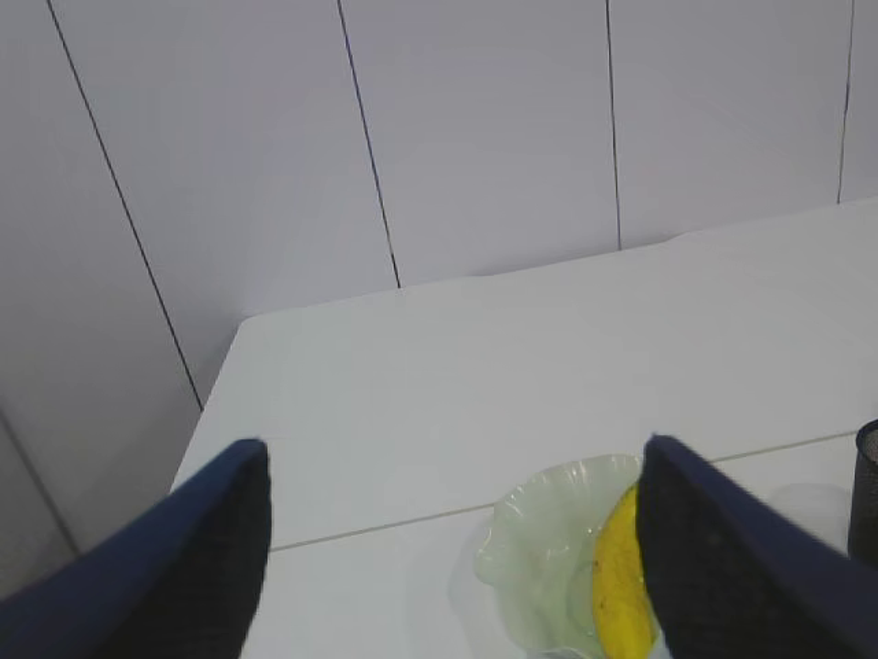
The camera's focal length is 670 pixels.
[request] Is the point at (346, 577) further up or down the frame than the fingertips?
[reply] In the frame, the point at (346, 577) appears further down.
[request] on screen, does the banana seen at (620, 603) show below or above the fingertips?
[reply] The banana seen at (620, 603) appears below the fingertips in the photo.
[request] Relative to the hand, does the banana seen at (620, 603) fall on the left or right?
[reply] To bring the tool in line with the banana seen at (620, 603), nudge it right.
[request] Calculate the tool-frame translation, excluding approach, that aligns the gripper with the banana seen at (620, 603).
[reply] To center the banana seen at (620, 603) on the tool axis, the gripper moves 11.9 cm to the right and 28.2 cm down.
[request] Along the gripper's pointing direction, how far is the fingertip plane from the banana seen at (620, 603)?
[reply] Counting only the direction the gripper points, the banana seen at (620, 603) is ahead of the jaw tips by 26.1 cm.
